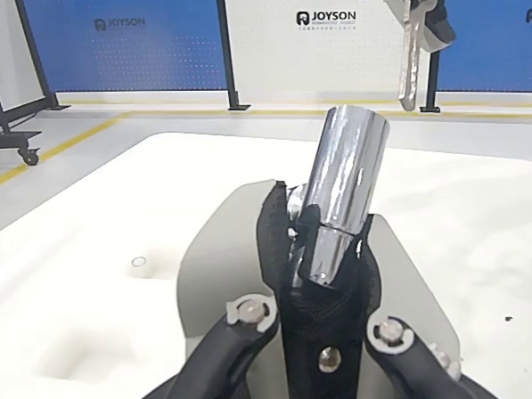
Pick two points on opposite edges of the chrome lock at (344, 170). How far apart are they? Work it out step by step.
Physical size ≈ 5.0 cm
Edges: (312, 278), (363, 108)
Size in pixels = √((363 - 312)² + (278 - 108)²) = 177 px
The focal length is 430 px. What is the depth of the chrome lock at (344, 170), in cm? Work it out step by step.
Distance = focal length × physical size / size in pixels = 430 × 5.0 / 177 = 12.1 cm
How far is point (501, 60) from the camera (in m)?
2.788
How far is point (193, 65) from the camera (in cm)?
314.7
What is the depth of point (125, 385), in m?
0.217
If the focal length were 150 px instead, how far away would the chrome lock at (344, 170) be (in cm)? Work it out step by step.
Distance = focal length × physical size / size in pixels = 150 × 5.0 / 177 = 4.2 cm
